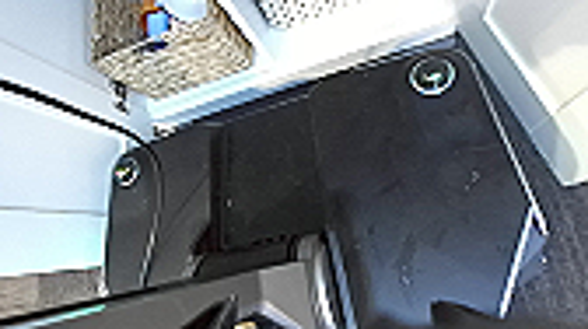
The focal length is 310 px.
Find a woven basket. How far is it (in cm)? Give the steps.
Pixel: (208, 54)
Edges: (92, 49), (250, 49)
Size in pixels = 250 - 92 = 158 px
Real size ~ 36.9 cm
Depth = focal length * real size / size in pixels = 310 * 36.9 / 158 = 72.4 cm
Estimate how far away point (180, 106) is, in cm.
79.5
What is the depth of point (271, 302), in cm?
25.8
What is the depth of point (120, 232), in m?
0.549
